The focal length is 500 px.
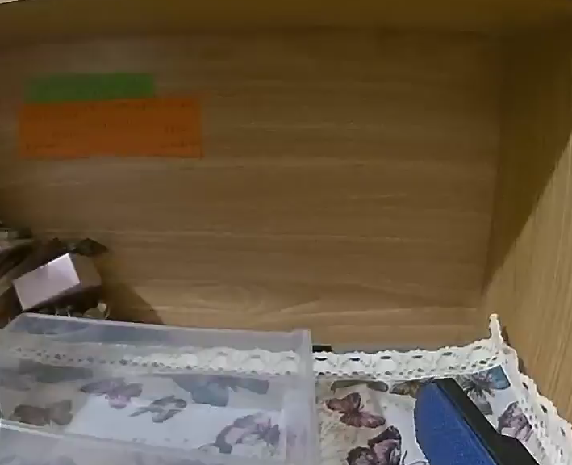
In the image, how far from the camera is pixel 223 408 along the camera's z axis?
41.0cm

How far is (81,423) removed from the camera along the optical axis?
0.366 m

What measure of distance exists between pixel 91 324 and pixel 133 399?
0.077 metres

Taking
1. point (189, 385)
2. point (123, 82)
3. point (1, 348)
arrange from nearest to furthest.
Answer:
point (1, 348), point (189, 385), point (123, 82)

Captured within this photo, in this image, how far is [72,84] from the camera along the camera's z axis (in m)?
0.477

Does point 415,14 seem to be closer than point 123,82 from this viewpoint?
Yes

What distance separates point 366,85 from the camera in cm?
48.5

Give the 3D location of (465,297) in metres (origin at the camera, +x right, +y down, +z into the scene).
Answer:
(0.207, 0.072, 0.542)

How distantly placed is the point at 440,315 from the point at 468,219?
0.112 metres

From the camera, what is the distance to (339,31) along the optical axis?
469 millimetres

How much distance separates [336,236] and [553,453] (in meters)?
0.307

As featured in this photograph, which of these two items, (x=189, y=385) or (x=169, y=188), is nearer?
(x=189, y=385)

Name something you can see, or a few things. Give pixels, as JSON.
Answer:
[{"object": "clear plastic box", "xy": [160, 421]}]

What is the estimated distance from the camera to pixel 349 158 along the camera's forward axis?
50.4 cm

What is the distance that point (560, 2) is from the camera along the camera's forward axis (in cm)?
27.5

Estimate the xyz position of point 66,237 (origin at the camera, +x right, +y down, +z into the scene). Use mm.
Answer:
(-244, 5, 519)

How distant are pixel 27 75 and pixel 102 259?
225 millimetres

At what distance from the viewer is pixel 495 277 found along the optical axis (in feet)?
1.649
